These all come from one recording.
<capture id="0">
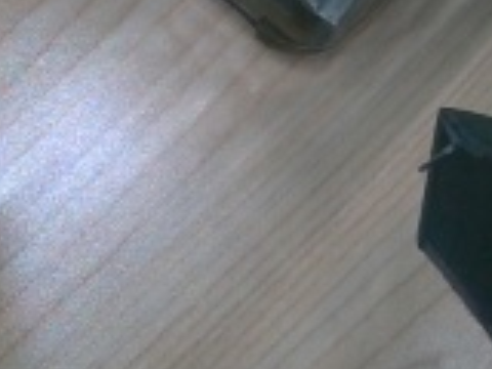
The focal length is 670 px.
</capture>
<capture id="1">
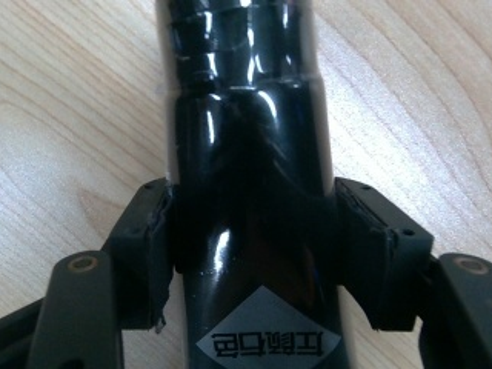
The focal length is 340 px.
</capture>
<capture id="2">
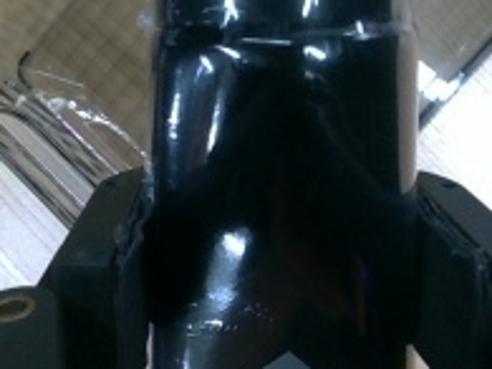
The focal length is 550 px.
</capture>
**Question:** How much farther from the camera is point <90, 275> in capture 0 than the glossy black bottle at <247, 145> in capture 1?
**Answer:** 1.7 inches

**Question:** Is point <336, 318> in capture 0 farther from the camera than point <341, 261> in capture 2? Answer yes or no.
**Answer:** yes

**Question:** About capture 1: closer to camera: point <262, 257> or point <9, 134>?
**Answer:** point <262, 257>

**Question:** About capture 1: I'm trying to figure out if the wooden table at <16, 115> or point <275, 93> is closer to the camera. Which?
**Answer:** point <275, 93>

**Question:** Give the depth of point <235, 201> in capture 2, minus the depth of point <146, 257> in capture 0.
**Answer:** -1.7 inches

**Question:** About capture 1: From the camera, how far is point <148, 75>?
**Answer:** 4.1 inches

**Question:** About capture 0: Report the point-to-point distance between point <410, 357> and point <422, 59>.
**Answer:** 2.5 inches

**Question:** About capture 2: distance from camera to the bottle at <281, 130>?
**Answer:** 3.0 inches

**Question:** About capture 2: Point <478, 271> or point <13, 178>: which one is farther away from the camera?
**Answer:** point <13, 178>

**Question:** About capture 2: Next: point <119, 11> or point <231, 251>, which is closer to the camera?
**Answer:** point <231, 251>

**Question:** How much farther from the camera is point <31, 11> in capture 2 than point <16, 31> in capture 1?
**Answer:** 5.4 inches

